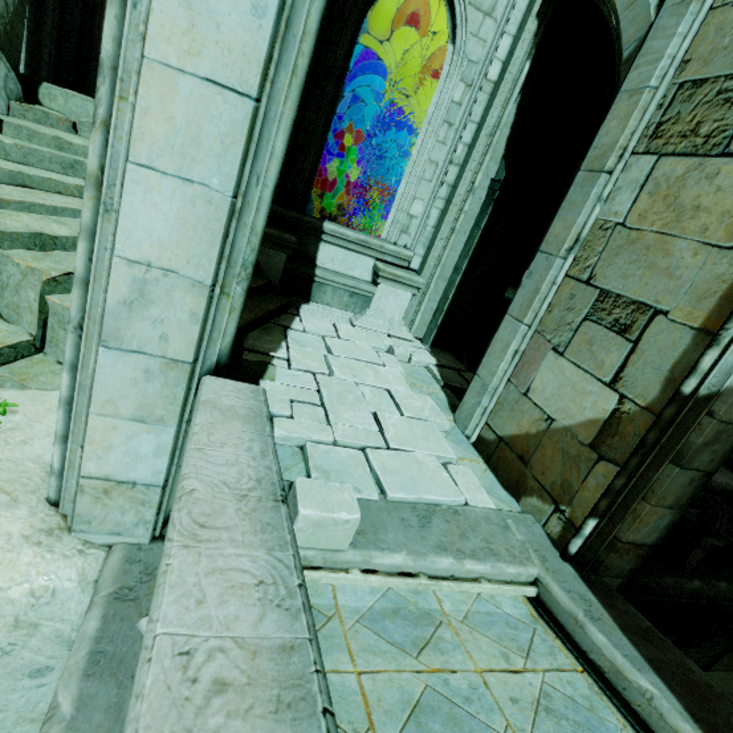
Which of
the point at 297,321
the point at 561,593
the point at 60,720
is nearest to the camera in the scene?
the point at 60,720

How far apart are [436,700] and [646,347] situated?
3.24m

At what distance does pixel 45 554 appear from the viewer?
2331 millimetres

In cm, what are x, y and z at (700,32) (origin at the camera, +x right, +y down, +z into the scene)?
(313, -315, 401)

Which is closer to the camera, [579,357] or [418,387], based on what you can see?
[579,357]

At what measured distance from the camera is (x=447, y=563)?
11.7 ft

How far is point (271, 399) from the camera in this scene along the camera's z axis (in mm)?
4577

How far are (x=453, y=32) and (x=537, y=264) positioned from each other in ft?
16.0

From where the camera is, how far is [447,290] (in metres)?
8.39

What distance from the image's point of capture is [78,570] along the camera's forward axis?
2.38 m

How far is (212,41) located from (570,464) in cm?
443

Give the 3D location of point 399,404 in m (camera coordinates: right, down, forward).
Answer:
(0.43, 0.50, 5.70)

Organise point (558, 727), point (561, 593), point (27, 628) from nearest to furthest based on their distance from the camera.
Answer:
point (27, 628)
point (558, 727)
point (561, 593)

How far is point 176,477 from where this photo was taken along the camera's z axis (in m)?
2.67

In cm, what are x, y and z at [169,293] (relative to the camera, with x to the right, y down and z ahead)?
(-96, -36, 201)

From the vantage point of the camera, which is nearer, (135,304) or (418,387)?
(135,304)

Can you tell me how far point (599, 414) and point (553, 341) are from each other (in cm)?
103

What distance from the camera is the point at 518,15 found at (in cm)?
701

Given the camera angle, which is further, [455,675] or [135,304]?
[455,675]

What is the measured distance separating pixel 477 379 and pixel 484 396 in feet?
0.98

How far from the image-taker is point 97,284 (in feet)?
6.71

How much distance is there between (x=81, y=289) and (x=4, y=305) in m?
3.21

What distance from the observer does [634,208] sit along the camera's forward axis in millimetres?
4280
